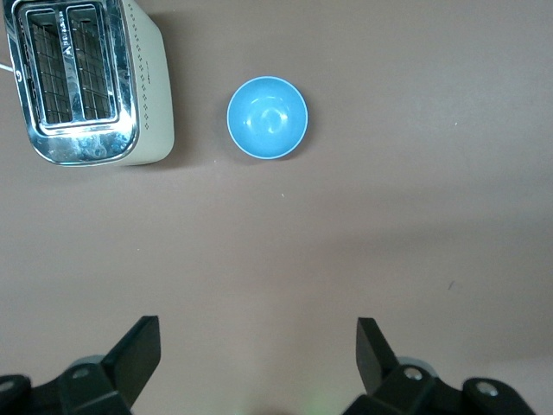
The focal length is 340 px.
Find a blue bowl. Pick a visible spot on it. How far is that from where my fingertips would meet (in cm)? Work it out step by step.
Where the fingertips would meet: at (258, 337), depth ≈ 16.4 cm
Blue bowl: at (268, 108), depth ≈ 57.9 cm
Forward = object depth - fingertip depth = 57.9 - 16.4 = 41.5 cm
Right of the fingertips ≈ -0.9 cm
Down from the fingertips ≈ -24.0 cm
Distance = √(forward² + right² + down²) = √(41.5² + (-0.9)² + (-24.0)²) = 47.9 cm
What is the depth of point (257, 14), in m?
0.576
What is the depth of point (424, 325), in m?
0.655
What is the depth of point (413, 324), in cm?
65.5
